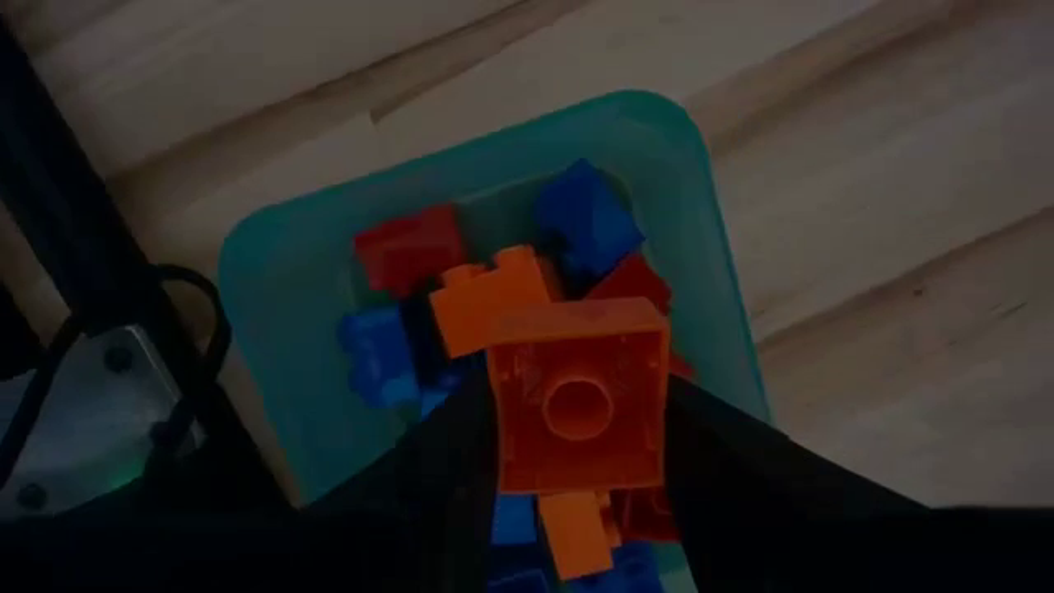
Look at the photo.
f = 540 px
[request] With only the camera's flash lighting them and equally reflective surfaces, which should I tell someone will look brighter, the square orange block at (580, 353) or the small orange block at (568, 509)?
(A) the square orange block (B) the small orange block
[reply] A
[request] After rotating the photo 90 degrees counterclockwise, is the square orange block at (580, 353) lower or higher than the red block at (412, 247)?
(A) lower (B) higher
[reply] B
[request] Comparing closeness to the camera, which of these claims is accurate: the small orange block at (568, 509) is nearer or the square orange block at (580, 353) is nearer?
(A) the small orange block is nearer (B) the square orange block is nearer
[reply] B
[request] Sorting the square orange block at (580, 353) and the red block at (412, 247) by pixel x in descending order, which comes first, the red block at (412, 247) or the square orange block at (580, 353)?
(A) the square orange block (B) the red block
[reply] A
